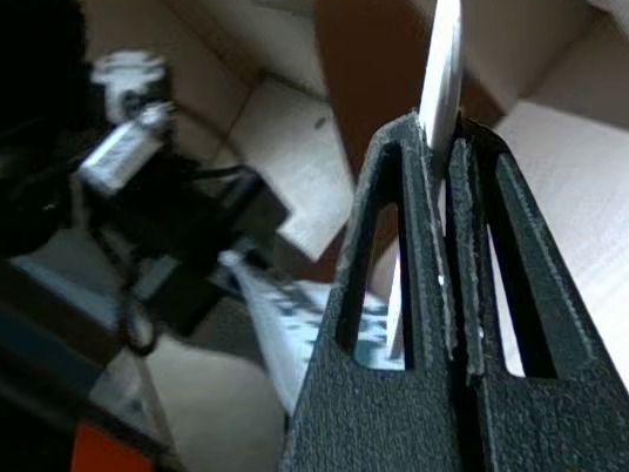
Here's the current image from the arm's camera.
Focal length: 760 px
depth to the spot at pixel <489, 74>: 62 centimeters
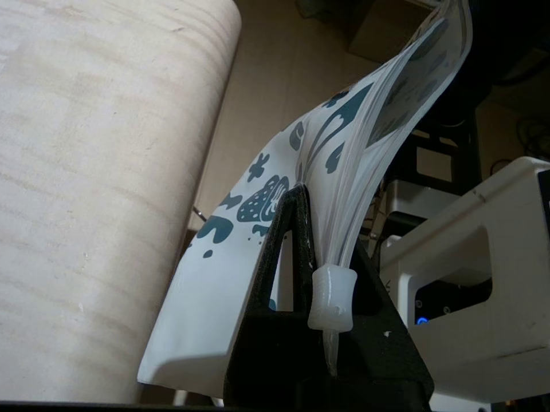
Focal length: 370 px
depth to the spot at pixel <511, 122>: 163 centimeters
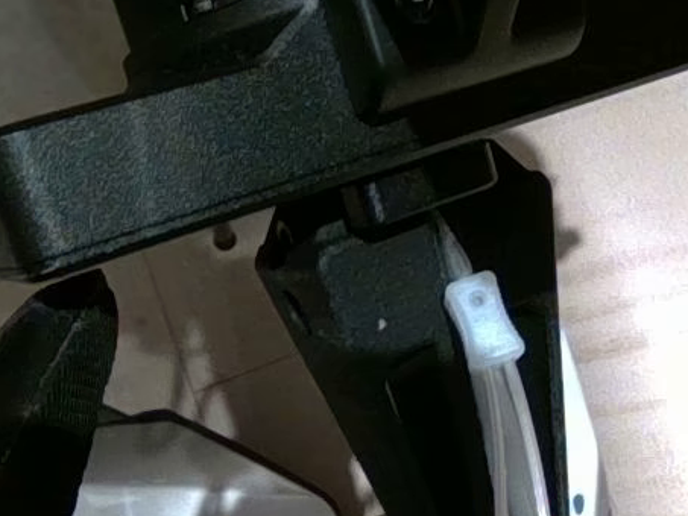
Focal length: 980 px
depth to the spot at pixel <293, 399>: 100 centimeters
